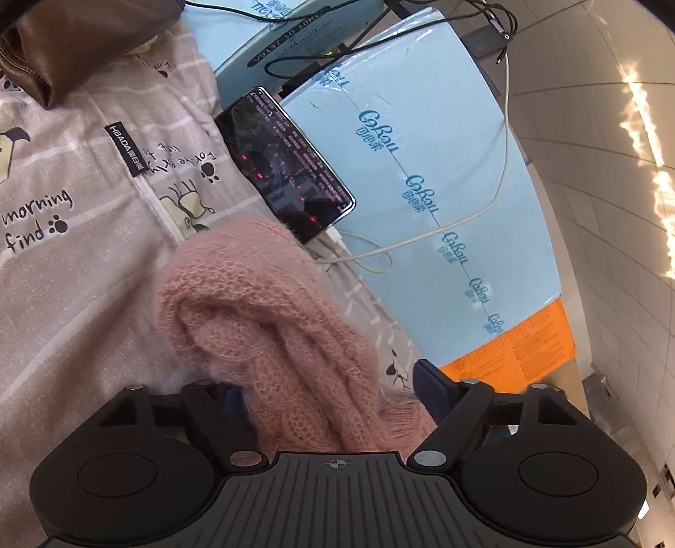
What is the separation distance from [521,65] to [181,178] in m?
3.358

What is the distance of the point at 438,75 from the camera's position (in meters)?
0.253

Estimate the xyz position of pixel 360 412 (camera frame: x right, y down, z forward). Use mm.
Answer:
(9, 51, 124)

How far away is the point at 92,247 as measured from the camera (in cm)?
10.7

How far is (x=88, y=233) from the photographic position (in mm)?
107

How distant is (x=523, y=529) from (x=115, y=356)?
13.5 cm

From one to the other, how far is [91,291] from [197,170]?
0.151 meters

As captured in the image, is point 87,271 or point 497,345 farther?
point 497,345

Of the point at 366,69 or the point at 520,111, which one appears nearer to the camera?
the point at 366,69

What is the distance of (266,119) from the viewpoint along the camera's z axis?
0.262 meters

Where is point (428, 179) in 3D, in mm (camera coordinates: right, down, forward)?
(97, -121, 322)

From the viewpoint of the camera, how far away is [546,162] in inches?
118.00

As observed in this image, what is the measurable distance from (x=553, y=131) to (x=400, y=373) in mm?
3450

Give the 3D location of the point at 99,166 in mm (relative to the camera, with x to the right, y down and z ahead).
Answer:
(-131, -68, 125)

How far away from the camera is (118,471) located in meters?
0.046

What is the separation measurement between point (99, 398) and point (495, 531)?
126 millimetres

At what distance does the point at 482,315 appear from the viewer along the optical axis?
1.457 feet

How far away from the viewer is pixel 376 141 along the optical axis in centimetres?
29.6

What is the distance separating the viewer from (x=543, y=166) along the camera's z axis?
3.139 meters

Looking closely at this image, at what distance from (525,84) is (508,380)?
126.08 inches

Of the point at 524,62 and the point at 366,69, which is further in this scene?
the point at 524,62

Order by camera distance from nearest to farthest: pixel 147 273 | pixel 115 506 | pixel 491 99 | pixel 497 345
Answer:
pixel 115 506, pixel 147 273, pixel 491 99, pixel 497 345

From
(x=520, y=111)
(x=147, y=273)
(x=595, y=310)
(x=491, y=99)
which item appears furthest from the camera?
(x=595, y=310)
